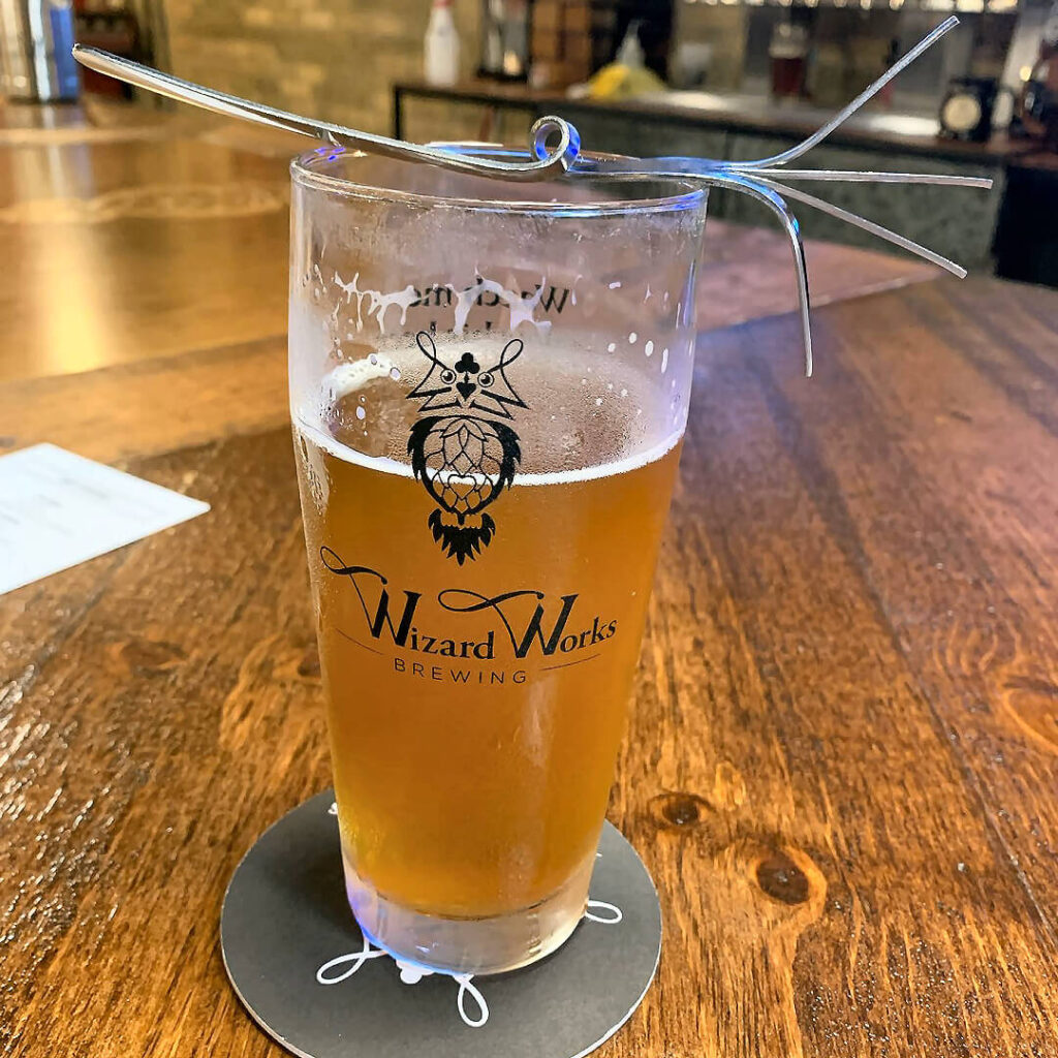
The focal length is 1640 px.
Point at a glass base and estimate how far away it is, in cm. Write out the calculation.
Pixel: (469, 933)
Opposite edges: (363, 929), (574, 927)
Span in pixels = √((574 − 363)² + (929 − 927)²) = 211 px
Real span ≈ 4.8 cm
Distance = focal length × real span ÷ span in pixels = 1640 × 4.8 ÷ 211 = 37.3 cm
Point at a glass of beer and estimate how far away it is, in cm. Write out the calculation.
Pixel: (480, 523)
Opposite edges: (468, 967), (480, 148)
Span in pixels = √((480 − 468)² + (967 − 148)²) = 819 px
Real span ≈ 16.7 cm
Distance = focal length × real span ÷ span in pixels = 1640 × 16.7 ÷ 819 = 33.4 cm
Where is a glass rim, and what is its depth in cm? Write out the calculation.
Pixel: (582, 210)
Opposite edges: (290, 172), (703, 200)
Span in pixels = √((703 − 290)² + (200 − 172)²) = 414 px
Real span ≈ 8.0 cm
Distance = focal length × real span ÷ span in pixels = 1640 × 8.0 ÷ 414 = 31.7 cm
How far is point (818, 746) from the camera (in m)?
0.440
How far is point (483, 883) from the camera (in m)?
0.363
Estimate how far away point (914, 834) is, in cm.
40.9
